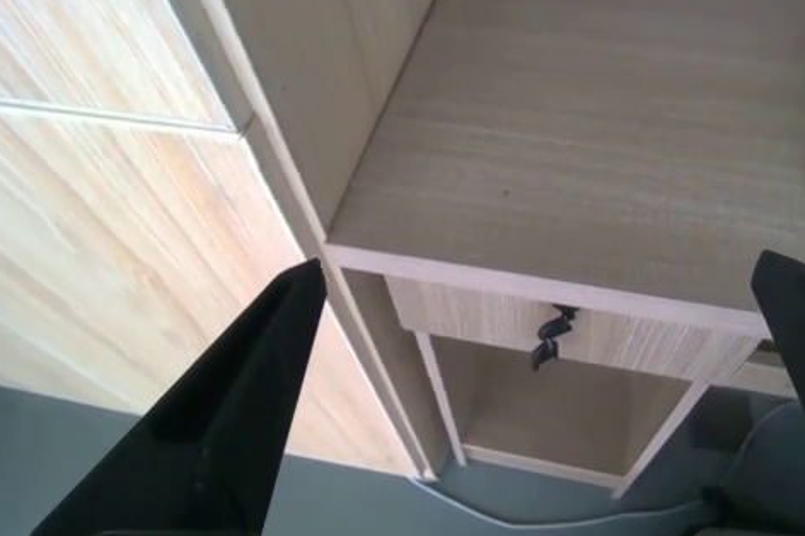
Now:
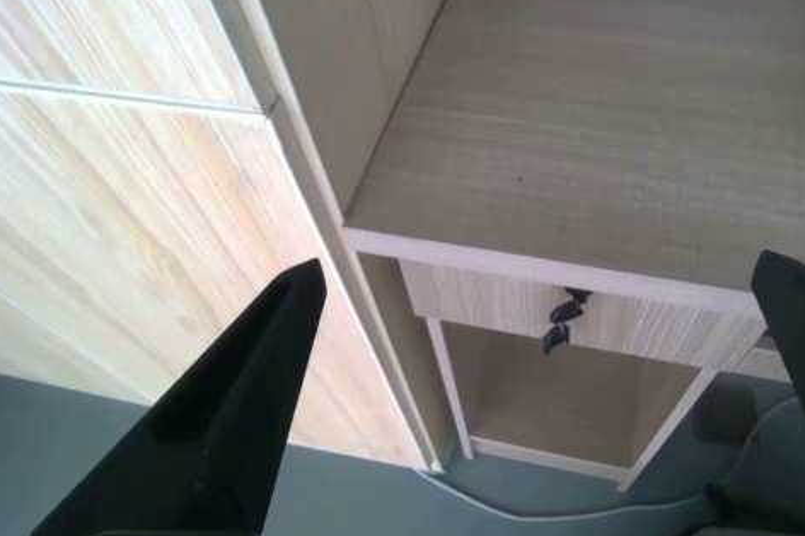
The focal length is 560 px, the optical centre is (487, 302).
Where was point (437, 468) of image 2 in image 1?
[430, 476]
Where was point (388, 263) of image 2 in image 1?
[373, 279]
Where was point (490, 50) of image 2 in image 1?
[477, 59]
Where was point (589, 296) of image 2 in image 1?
[577, 312]
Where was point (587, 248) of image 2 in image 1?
[574, 265]
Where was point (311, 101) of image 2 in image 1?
[289, 118]
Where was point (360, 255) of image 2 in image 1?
[345, 270]
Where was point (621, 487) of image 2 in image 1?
[616, 494]
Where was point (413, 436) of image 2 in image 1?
[404, 445]
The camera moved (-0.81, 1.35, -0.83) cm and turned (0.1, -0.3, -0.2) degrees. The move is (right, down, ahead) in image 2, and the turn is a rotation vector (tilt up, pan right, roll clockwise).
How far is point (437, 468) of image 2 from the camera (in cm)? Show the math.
Match in image 1: (430, 476)
Lens distortion: small
Without the rotation = (430, 476) rotated by (-0.1, 0.3, 0.2) degrees = (432, 477)
Disparity in y = 477 − 468 = 9 px, too small to triangulate
Depth ≈ 100.5 cm
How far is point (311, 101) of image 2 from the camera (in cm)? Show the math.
Match in image 1: (289, 118)
Lens distortion: small
Without the rotation = (289, 118) rotated by (-0.1, 0.3, 0.2) degrees = (293, 119)
Disparity in x = 293 − 311 = -18 px
Pixels from centre = 293 − 487 = -194 px
Depth = (focal length × move right − pixels from centre × move ahead) ÷ disparity = (560 × (-0.81) − (-194) × (-0.83)) ÷ (-18) = (-453.6 − 161.02) ÷ (-18) = -614.62 ÷ (-18) = 34.1 cm
